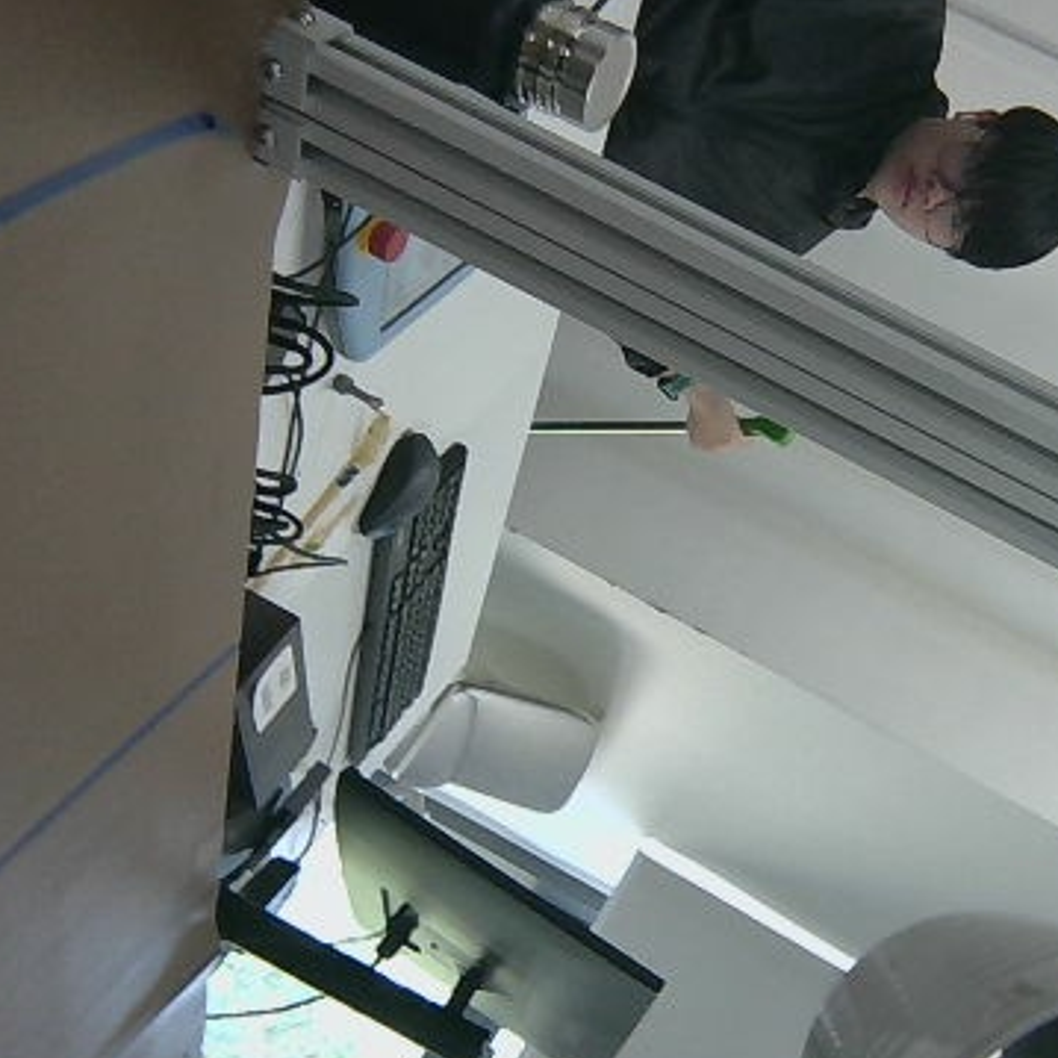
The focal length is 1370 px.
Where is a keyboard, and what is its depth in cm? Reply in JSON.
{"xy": [414, 552], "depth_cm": 137.7}
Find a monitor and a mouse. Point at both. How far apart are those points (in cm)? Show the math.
Monitor: at (526, 962), depth ≈ 117.8 cm
Mouse: at (408, 478), depth ≈ 123.7 cm
Gap in the image plane ≈ 43.4 cm
Depth gap = 123.7 - 117.8 = 5.9 cm
Distance = sqrt(gap in the image plane^2 + depth gap^2) = sqrt(43.4^2 + 5.9^2) = 43.8 cm
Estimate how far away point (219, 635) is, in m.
0.831
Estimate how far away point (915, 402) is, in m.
0.531
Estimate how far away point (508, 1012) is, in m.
1.346
